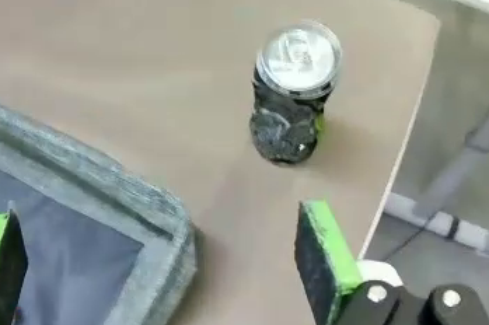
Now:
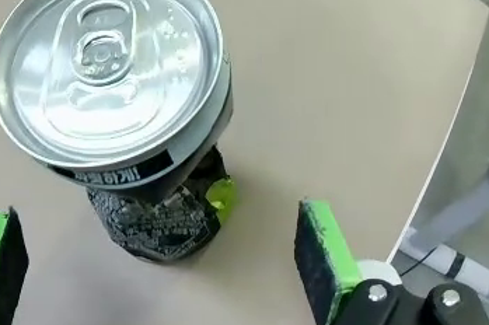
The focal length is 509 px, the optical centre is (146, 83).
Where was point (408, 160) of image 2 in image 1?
[402, 104]
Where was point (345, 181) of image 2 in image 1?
[373, 117]
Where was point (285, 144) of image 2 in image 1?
[340, 103]
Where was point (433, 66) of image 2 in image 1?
[409, 57]
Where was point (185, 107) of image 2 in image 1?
[332, 71]
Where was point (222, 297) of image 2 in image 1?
[325, 178]
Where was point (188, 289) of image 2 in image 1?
[308, 177]
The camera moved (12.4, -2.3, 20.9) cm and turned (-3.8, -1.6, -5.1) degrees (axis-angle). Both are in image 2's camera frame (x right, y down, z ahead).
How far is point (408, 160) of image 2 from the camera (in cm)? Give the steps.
In image 1: (402, 104)
Lens distortion: too large to triangulate
Estimated depth ≈ 21.4 cm
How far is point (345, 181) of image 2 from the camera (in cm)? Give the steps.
In image 1: (373, 117)
Lens distortion: too large to triangulate
Estimated depth ≈ 21.5 cm
